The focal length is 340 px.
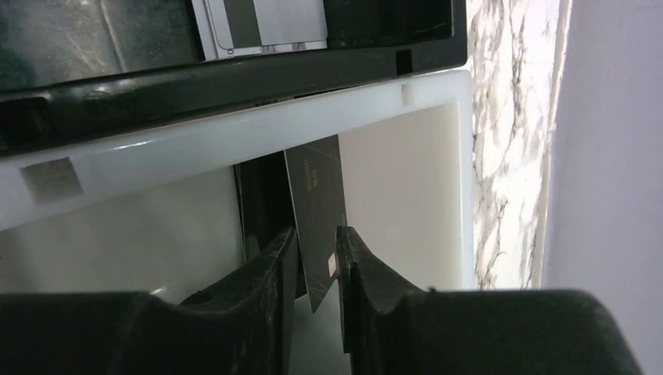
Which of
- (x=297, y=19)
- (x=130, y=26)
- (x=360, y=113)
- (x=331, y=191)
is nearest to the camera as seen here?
(x=360, y=113)

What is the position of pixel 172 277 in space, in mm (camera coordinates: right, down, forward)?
(-70, 38, 146)

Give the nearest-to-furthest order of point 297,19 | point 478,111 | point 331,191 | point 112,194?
point 112,194, point 297,19, point 331,191, point 478,111

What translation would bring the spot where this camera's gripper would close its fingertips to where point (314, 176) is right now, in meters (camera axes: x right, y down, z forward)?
(-0.003, -0.025, 0.018)

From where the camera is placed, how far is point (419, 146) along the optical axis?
138 millimetres

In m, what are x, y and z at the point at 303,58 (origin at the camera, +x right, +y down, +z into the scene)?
(-0.007, -0.031, 0.081)

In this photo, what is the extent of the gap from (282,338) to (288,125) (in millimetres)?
62

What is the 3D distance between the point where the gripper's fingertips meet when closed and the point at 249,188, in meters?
0.038

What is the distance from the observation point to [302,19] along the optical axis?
0.152 meters

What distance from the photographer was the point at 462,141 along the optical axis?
4.96 inches

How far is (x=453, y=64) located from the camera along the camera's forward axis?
116 millimetres

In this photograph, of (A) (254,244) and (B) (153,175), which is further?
(A) (254,244)

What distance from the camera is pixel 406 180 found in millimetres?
149

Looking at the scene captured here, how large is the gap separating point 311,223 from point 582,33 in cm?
37.2

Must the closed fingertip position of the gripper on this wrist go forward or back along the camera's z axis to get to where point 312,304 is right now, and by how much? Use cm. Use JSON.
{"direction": "forward", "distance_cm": 2.5}

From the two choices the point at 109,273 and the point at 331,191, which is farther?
the point at 331,191

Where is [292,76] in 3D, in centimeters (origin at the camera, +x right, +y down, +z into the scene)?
(-1.0, -2.7, 8.0)

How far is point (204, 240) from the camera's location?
0.498 feet

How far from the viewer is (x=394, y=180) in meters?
0.155

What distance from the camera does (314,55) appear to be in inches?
3.25

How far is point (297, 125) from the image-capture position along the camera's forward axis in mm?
82

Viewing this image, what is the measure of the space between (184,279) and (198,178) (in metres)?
0.045

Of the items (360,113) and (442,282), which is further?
(442,282)

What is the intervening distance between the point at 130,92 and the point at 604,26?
437mm

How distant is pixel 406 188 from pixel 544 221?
0.327m

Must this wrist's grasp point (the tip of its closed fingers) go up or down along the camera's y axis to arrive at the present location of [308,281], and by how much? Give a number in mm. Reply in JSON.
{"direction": "down", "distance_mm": 28}

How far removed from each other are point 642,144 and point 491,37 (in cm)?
20.5
